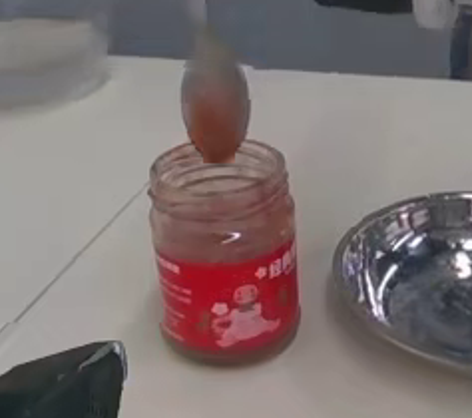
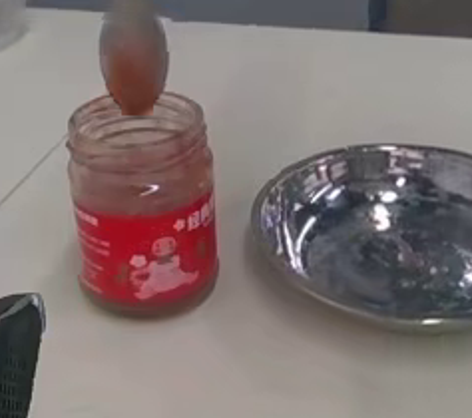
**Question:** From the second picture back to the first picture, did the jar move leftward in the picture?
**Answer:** no

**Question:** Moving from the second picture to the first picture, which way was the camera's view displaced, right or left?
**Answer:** left

